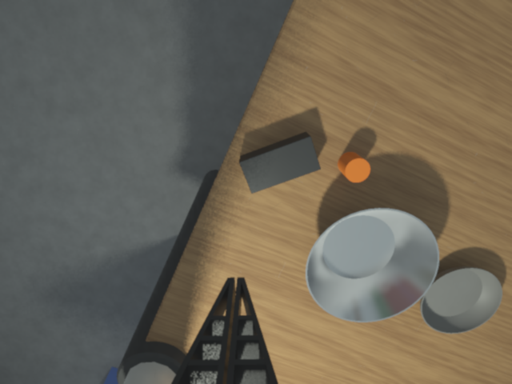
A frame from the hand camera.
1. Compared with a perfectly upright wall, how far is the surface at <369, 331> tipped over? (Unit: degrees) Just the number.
90
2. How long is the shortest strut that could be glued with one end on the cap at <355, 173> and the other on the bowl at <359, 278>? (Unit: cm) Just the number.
3
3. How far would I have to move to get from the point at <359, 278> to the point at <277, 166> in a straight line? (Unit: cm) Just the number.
17
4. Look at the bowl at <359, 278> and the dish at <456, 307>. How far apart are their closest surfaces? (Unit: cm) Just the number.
3
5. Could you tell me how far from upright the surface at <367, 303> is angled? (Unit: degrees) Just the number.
31
